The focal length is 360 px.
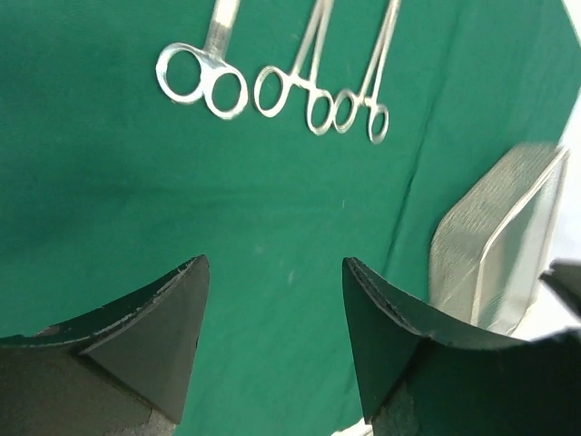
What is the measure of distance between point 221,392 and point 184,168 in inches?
7.16

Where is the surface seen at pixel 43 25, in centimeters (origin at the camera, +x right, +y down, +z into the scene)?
(-9.8, -7.8, 14.1)

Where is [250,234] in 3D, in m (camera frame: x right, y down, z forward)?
(-0.026, 0.009, 0.246)

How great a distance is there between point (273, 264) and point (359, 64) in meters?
0.162

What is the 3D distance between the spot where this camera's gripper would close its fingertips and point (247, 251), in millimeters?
102

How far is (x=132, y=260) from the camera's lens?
7.73 inches

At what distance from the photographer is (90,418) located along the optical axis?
0.065 meters

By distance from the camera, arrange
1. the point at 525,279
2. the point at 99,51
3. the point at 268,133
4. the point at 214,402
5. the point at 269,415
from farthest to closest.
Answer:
1. the point at 525,279
2. the point at 269,415
3. the point at 214,402
4. the point at 268,133
5. the point at 99,51

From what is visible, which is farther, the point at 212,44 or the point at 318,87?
the point at 318,87

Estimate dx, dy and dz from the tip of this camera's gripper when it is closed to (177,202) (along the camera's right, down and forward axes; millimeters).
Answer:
(-58, -29, 53)

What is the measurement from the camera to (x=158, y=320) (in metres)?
0.093

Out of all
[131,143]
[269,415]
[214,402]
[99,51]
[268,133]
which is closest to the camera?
[99,51]

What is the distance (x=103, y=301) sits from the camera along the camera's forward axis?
0.632 feet

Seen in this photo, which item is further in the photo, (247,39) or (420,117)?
(420,117)

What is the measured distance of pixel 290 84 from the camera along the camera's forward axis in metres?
0.226

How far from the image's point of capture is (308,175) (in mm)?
264

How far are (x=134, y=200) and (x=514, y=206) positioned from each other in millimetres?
419

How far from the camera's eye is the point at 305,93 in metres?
0.238

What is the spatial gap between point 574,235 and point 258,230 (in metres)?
0.786

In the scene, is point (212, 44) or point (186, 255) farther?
point (186, 255)

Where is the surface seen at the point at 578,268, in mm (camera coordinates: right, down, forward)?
(398, 63, 484)

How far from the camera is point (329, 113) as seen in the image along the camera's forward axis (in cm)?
25.6

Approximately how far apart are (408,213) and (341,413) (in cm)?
25.1

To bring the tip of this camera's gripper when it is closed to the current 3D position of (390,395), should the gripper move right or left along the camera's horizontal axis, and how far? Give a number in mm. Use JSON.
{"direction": "right", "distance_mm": 28}

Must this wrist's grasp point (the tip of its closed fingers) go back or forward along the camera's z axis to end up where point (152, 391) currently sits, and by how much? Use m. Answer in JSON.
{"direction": "back", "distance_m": 0.060}

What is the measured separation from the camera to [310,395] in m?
0.369

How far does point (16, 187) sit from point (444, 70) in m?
0.348
